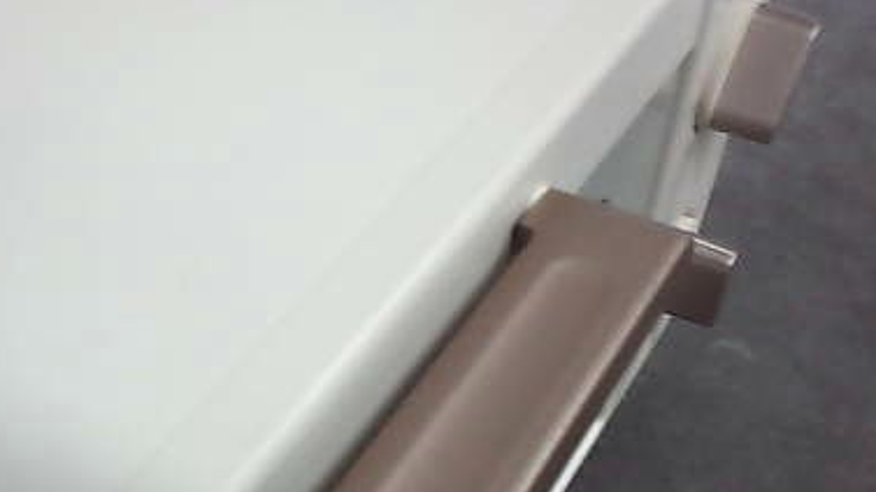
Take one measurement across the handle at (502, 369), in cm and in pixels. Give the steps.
Physical span ≈ 2.7 cm
Edge pixels: (452, 332), (593, 437)
Span in pixels = sqrt((593 - 452)^2 + (437 - 332)^2) = 176 px
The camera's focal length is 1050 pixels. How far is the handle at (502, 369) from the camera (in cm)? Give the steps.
Distance from the camera = focal length * physical span / span in pixels = 1050 * 2.7 / 176 = 16.1 cm
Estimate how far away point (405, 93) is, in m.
0.186
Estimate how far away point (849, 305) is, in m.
0.426
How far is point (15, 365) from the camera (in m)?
0.146
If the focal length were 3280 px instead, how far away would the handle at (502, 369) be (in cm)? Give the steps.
Distance from the camera = focal length * physical span / span in pixels = 3280 * 2.7 / 176 = 50.3 cm
